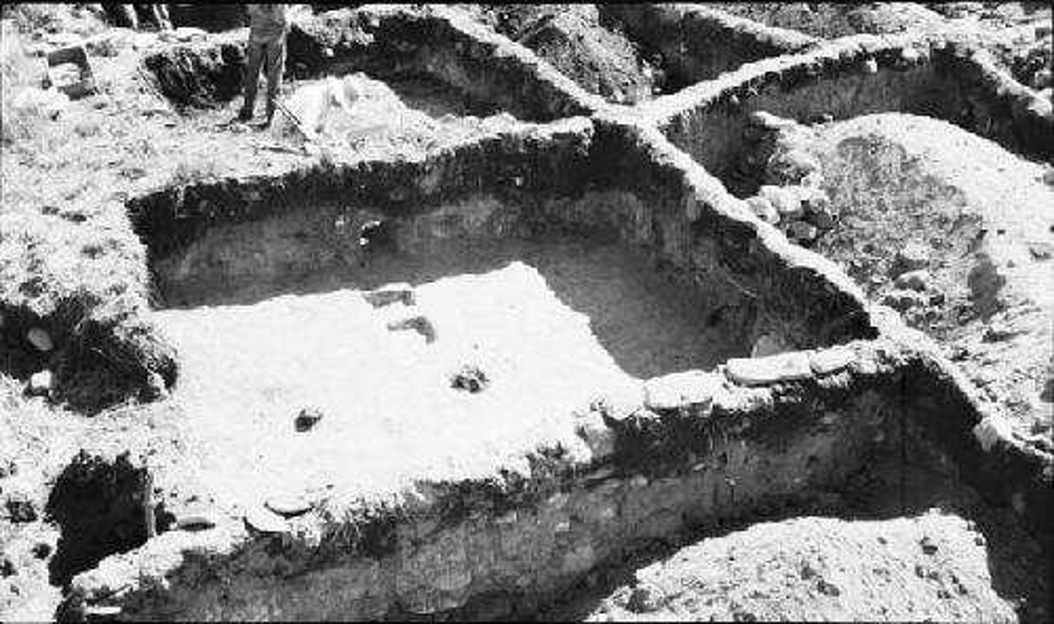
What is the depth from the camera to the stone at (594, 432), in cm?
731.2
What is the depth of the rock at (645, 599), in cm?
707.8
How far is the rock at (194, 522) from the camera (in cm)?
675.8
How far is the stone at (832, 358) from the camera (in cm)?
803.9
